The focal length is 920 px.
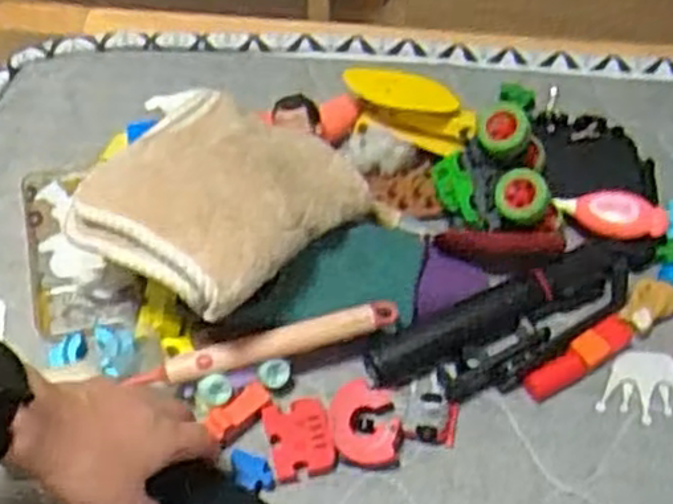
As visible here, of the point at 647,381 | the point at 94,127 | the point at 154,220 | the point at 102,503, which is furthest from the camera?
the point at 94,127

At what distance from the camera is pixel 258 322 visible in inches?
23.69

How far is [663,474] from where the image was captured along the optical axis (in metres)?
0.58

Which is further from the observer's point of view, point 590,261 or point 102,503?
point 590,261

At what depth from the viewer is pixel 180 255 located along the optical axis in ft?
1.76

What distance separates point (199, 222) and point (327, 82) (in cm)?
26.2

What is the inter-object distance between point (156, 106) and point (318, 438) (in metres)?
0.27

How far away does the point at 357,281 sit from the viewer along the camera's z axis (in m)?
0.62

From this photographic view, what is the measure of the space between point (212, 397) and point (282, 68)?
1.032 ft

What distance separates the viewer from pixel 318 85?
0.77 m

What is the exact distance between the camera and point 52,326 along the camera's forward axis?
2.133 feet

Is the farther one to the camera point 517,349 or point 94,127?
point 94,127

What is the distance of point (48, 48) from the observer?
78.5 cm

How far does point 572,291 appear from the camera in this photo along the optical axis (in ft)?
2.12

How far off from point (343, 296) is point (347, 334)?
1.06 inches

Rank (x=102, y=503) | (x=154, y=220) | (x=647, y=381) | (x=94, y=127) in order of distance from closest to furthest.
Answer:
1. (x=102, y=503)
2. (x=154, y=220)
3. (x=647, y=381)
4. (x=94, y=127)

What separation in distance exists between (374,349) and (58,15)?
17.46 inches

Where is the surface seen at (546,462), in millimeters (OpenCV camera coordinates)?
(137, 137, 592)

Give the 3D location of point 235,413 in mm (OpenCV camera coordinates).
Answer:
(-66, 105, 594)

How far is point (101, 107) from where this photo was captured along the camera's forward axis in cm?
75.7

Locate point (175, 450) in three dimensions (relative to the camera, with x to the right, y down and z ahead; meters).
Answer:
(-0.086, 0.106, 0.489)

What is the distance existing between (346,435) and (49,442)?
0.736ft

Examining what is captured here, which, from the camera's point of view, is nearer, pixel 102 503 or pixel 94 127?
pixel 102 503
